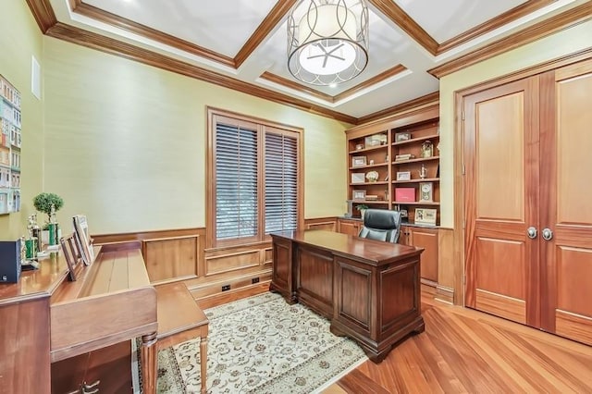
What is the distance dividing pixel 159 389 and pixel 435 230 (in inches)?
132

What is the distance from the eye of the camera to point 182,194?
306cm

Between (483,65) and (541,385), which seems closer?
(541,385)

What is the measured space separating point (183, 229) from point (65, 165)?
1.27 m

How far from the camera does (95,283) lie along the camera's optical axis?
141 centimetres

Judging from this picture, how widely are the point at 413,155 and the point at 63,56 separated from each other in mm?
4521

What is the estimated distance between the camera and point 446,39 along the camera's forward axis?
271 cm

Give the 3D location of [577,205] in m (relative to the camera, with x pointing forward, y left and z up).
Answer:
(2.23, -2.49, -0.08)

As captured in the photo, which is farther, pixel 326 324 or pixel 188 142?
pixel 188 142

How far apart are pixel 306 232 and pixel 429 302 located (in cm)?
171

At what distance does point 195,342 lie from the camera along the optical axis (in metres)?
2.21

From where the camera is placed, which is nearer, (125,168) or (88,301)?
(88,301)

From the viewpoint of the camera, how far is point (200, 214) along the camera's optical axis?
10.5 ft

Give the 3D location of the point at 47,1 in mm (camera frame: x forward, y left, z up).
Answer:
(2014, 1979, 1559)

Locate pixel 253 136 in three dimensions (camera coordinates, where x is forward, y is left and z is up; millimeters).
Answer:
(3693, 615, 885)

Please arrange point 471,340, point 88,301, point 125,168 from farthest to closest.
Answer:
point 125,168, point 471,340, point 88,301

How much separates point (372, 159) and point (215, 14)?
3490 mm

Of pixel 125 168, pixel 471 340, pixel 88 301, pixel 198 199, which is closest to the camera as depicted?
pixel 88 301

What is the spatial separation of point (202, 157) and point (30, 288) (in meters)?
2.32

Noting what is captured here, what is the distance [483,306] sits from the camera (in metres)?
2.77

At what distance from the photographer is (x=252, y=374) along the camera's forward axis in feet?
6.02

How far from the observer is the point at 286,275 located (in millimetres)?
3125

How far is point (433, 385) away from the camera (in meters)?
1.72
